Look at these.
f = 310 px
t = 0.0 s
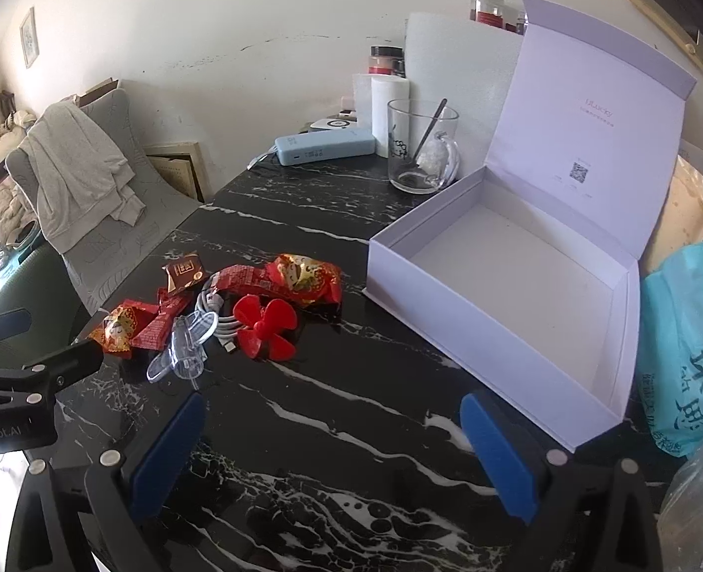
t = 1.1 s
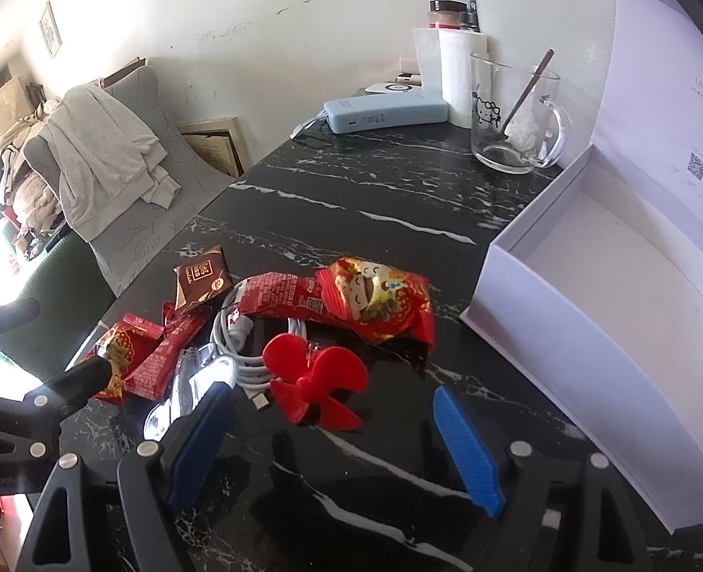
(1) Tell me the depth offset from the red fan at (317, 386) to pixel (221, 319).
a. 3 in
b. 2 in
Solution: b. 2 in
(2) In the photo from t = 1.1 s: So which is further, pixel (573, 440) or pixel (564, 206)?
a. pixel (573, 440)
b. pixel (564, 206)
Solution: b. pixel (564, 206)
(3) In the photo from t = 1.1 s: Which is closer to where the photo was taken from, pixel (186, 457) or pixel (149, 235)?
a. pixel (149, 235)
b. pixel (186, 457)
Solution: b. pixel (186, 457)
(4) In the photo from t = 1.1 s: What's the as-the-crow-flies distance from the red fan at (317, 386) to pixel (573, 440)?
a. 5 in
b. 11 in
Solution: a. 5 in
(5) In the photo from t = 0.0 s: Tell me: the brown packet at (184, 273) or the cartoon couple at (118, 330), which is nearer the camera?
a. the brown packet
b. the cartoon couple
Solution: b. the cartoon couple
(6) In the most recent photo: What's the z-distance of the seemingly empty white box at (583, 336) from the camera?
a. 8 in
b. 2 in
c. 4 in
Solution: c. 4 in
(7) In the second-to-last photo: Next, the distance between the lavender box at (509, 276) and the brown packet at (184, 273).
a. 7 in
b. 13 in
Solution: b. 13 in
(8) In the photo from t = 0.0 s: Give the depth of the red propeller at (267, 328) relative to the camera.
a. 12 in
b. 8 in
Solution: b. 8 in
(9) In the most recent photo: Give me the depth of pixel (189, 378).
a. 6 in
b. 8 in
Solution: a. 6 in
